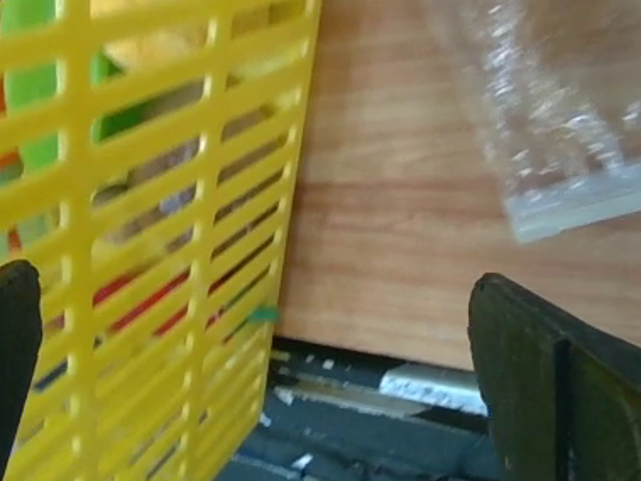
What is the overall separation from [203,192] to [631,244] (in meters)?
0.123

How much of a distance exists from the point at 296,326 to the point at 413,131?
0.107 meters

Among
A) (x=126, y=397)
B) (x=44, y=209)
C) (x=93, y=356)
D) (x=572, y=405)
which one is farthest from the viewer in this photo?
(x=126, y=397)

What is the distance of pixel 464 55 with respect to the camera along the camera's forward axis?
0.214m

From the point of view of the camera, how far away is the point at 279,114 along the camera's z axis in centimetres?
23.3

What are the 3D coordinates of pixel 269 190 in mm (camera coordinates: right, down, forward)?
(-18, -17, 248)

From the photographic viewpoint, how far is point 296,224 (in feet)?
0.918

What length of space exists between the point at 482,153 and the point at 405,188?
0.103 ft

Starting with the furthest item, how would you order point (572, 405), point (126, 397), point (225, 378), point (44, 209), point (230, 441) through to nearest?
point (230, 441) > point (225, 378) > point (126, 397) > point (44, 209) > point (572, 405)

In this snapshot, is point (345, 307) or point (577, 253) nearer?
point (577, 253)

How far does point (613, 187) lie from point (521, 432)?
112 millimetres

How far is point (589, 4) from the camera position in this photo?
18.9 cm

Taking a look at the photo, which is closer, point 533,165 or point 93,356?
point 93,356

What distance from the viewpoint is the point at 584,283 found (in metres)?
0.225

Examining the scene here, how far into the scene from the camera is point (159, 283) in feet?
0.662

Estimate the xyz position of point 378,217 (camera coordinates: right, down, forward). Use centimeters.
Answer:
(2.0, -0.8, 25.7)

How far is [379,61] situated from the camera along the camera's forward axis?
23.0cm

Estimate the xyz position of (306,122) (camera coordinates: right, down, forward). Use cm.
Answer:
(-0.5, -4.2, 25.6)

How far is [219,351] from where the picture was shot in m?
0.256

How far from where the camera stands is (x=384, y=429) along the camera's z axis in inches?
11.83

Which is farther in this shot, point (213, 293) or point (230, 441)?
point (230, 441)

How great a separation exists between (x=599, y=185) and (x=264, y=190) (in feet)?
0.345

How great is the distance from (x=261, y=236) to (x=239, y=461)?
0.154 meters
